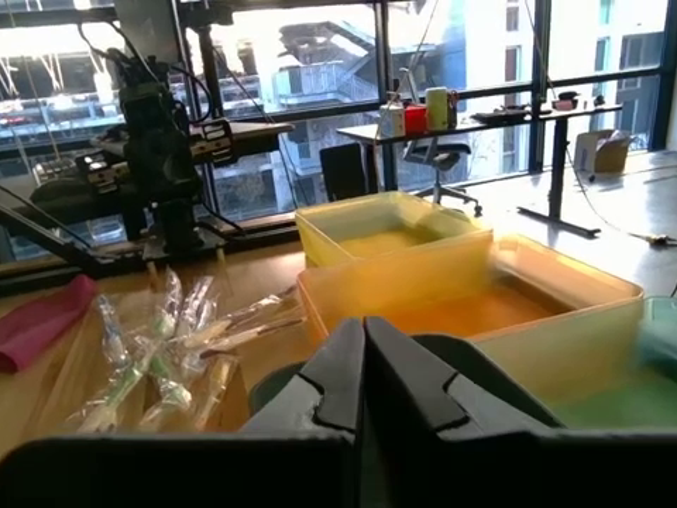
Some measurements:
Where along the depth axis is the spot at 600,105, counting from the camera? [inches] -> 113.7 inches
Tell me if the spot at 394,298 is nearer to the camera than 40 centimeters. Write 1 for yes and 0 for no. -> 0
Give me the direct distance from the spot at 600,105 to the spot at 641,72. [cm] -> 253.7 centimeters
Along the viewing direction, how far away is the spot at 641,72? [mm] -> 4739 millimeters
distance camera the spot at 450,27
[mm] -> 3853 millimeters
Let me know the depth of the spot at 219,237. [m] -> 0.741 meters
